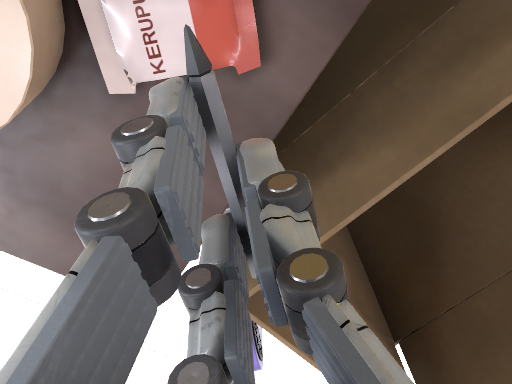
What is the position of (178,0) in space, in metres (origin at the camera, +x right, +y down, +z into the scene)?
(-0.038, -0.094, 0.236)

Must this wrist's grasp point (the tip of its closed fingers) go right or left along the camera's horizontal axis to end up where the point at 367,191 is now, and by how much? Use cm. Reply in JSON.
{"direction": "right", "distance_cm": 6.9}

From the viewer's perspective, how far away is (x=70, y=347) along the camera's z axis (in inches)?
2.70

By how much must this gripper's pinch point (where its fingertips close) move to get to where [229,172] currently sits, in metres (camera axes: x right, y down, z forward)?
(-0.002, -0.009, 0.006)

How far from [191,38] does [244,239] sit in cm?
7.5

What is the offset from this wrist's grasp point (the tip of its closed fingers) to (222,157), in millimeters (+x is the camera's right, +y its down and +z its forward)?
(-4, -14, 4)

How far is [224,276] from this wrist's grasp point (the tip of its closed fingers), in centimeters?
2.6

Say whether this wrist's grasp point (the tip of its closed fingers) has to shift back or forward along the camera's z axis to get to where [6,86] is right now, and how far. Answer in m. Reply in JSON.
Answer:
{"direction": "forward", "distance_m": 0.053}

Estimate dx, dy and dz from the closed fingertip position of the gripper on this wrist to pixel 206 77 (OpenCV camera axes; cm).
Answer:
(-0.8, -3.7, -1.0)

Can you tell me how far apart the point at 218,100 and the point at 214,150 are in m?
0.017

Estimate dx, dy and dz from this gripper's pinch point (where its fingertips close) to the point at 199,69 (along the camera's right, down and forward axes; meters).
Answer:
(-0.010, -0.038, -0.013)

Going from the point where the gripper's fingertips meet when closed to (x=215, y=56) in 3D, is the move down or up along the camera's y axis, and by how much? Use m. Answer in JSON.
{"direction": "up", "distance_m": 0.074}

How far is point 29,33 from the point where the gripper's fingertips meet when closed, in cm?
11.7

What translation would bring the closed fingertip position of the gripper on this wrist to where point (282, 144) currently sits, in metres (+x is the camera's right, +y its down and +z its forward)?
(0.029, -0.041, 0.236)

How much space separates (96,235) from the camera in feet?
0.282

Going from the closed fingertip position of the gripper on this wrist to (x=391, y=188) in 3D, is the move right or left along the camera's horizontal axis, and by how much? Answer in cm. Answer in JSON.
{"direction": "right", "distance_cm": 7.9}

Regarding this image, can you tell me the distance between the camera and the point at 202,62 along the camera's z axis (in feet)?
0.465

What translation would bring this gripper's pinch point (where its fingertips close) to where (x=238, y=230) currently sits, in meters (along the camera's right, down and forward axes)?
(0.001, 0.012, 0.022)

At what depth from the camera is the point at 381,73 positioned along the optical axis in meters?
0.347
